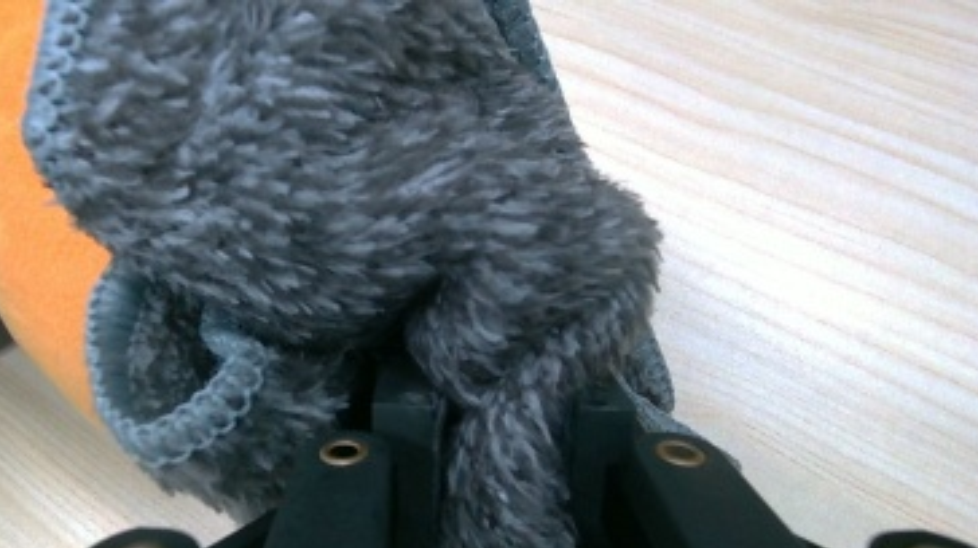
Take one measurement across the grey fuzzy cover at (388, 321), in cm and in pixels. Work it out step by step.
True span ≈ 8.1 cm
Endpoints: (90, 321), (646, 321)
Span in the image = 646 - 90 = 556 px
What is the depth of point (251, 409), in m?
0.08
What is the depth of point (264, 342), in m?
0.08
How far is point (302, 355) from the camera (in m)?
0.09
